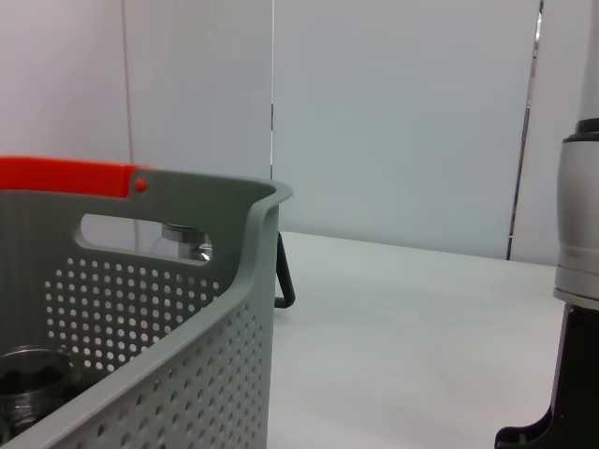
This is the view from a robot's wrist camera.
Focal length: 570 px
**Question:** How far is pixel x=427, y=63 from me, looking through this camera? Roughly is fine. Reply in plain English.
**Answer:** That's 82 cm.

**Question:** How far is pixel x=328, y=354 from me, looking through this camera? Roughly is fine. Reply in plain English.
**Answer:** That's 53 cm.

**Question:** How far is pixel x=254, y=29 from me, looking through this camera? Roughly is fine. Reply in plain English.
**Answer:** That's 82 cm.

**Question:** How far is pixel x=348, y=135 from me, looking through this camera? Roughly is fine. Reply in plain English.
**Answer:** That's 88 cm.

**Question:** How far is pixel x=285, y=71 from me, looking through this camera? Roughly is fine. Reply in plain English.
**Answer:** That's 89 cm.

**Question:** How far is pixel x=292, y=434 from me, looking through this camera? Roughly is fine. Reply in plain English.
**Answer:** That's 42 cm.

**Question:** In this picture, how far from the camera is pixel x=184, y=80? Roughly is fine. Reply in plain English.
**Answer:** Somewhere near 67 cm.

